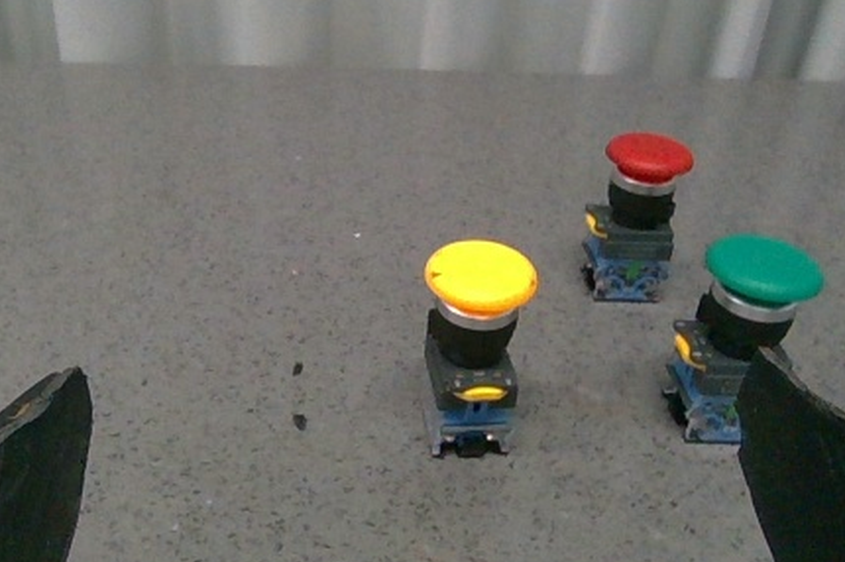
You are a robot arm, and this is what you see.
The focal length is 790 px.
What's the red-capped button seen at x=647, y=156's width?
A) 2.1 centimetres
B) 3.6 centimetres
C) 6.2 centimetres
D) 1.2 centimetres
B)
